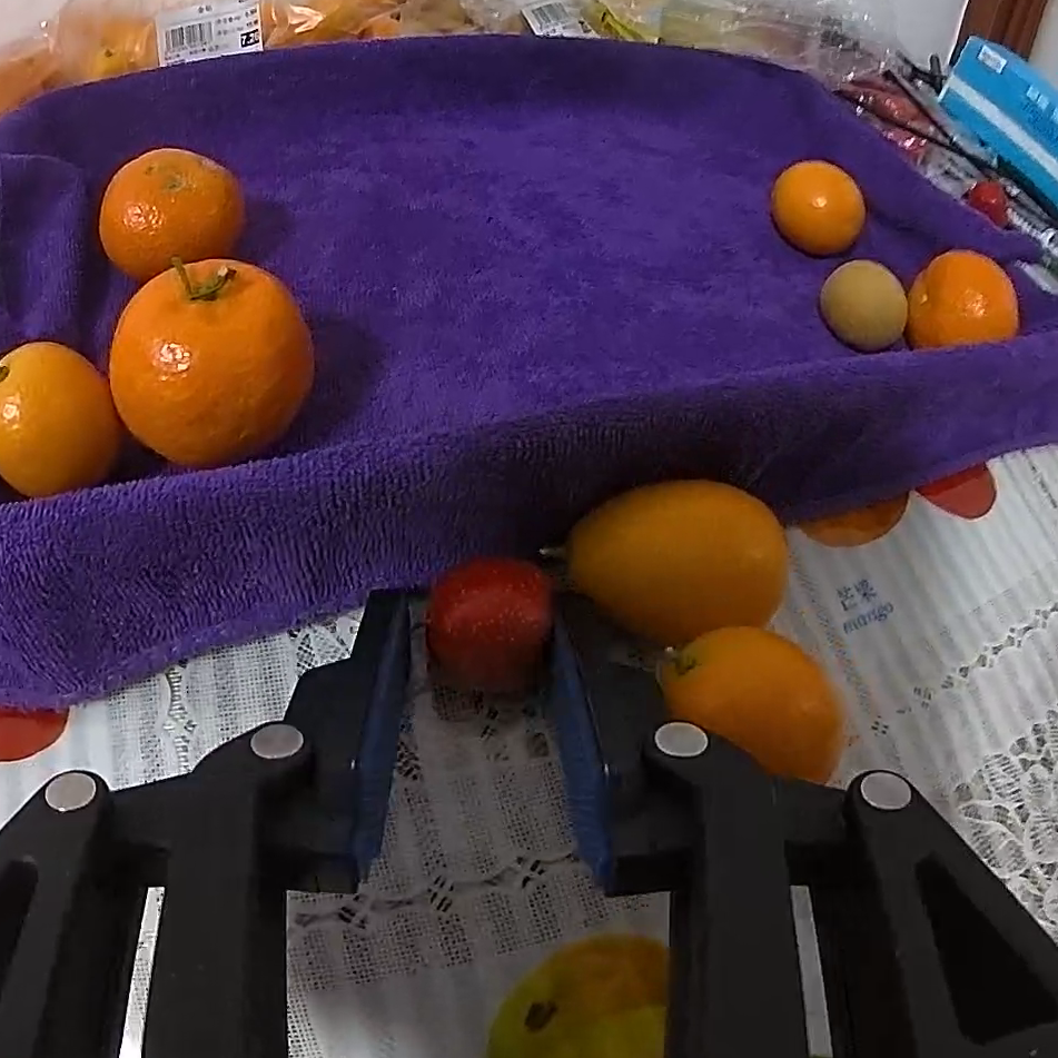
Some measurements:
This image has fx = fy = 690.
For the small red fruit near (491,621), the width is 21 millimeters.
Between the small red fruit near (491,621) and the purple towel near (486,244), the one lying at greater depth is the purple towel.
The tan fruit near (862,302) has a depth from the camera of 174 millimeters.
